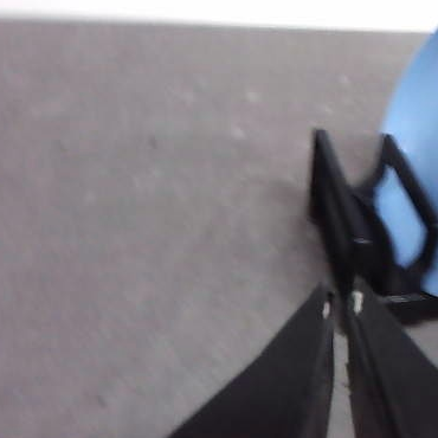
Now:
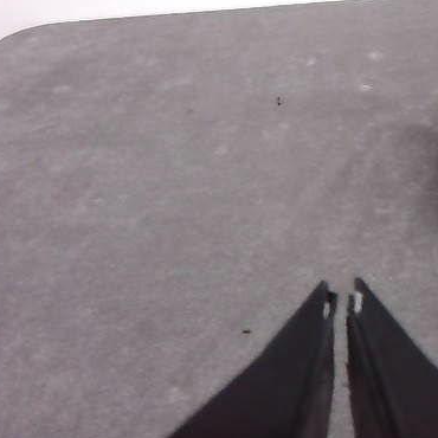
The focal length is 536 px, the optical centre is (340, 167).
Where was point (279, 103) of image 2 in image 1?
[154, 145]
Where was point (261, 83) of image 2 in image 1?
[136, 119]
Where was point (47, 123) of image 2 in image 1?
out of view
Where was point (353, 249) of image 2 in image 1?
[209, 314]
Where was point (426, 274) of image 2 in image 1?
hidden
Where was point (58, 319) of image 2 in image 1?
out of view
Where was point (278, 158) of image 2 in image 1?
[147, 210]
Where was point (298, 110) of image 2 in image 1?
[172, 155]
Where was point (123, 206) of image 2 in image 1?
out of view
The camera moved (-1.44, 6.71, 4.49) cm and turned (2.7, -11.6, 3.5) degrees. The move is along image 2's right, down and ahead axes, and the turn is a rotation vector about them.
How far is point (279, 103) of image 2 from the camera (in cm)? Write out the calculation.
Same point in image 1: (154, 145)
Lens distortion: small
With the camera's turn undone = (154, 145) rotated by (-2.7, 11.6, -3.5) degrees = (269, 178)
Parallax in y = 178 - 103 = 75 px
Pixels from centre = 178 - 167 = 11 px
Depth = (focal length * move down - pixels from centre * move ahead) / parallax = (536 * 6.71 - 11 * 4.49) / 75 = (3596.56 - 49.39) / 75 = 3547.17 / 75 = 47.3 cm
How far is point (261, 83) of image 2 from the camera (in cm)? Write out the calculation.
Same point in image 1: (136, 119)
Lens distortion: small
With the camera's turn undone = (136, 119) rotated by (-2.7, 11.6, -3.5) degrees = (252, 155)
Parallax in y = 155 - 83 = 72 px
Pixels from centre = 155 - 167 = -12 px
Depth = (focal length * move down - pixels from centre * move ahead) / parallax = (536 * 6.71 - (-12) * 4.49) / 72 = (3596.56 - (-53.88)) / 72 = 3650.44 / 72 = 50.7 cm
